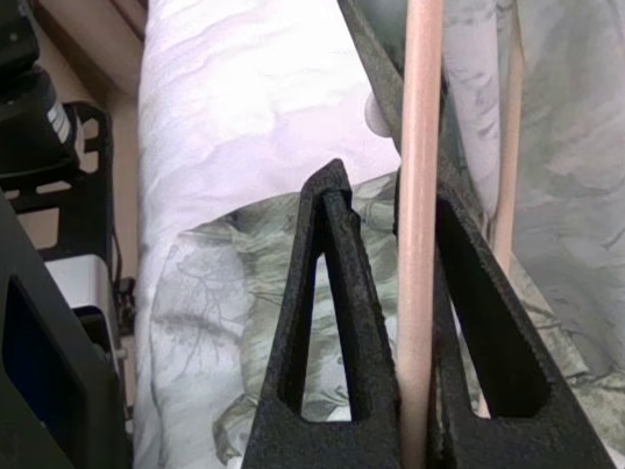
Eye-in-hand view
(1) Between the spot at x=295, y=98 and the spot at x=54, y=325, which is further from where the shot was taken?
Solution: the spot at x=295, y=98
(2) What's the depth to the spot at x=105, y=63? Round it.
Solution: 174 cm
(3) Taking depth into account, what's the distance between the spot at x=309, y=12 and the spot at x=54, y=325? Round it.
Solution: 43 cm
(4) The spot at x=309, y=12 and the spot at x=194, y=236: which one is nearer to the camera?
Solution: the spot at x=194, y=236
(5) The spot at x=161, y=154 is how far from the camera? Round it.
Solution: 73 cm
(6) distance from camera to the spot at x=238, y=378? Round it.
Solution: 50 cm
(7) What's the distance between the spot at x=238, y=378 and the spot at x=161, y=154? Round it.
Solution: 30 cm
